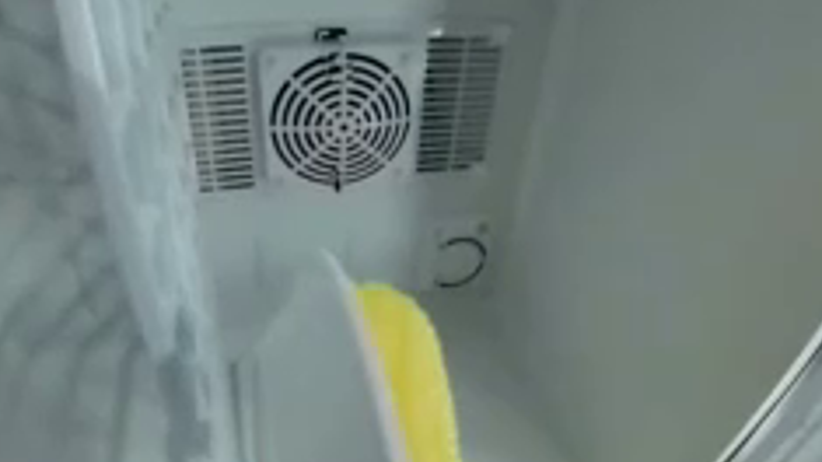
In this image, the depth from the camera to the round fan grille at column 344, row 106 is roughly 28.1 cm.
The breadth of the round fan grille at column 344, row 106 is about 7.7 cm.
